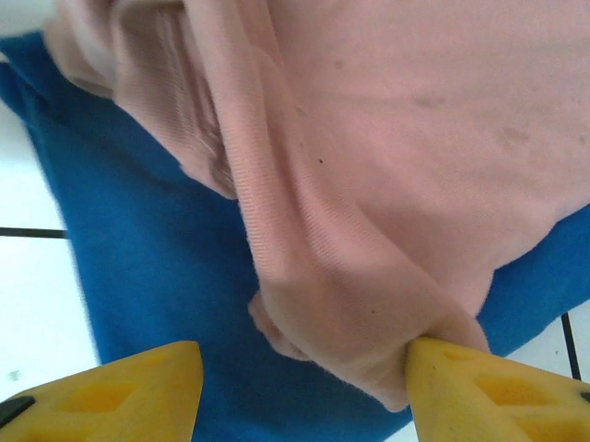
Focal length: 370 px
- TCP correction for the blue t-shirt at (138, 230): Left 2.4in and up 0.3in.
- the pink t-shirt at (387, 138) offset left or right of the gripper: Right 1.2in.
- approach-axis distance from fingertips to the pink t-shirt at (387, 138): 2.4in.
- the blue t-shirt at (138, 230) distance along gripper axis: 2.1in.
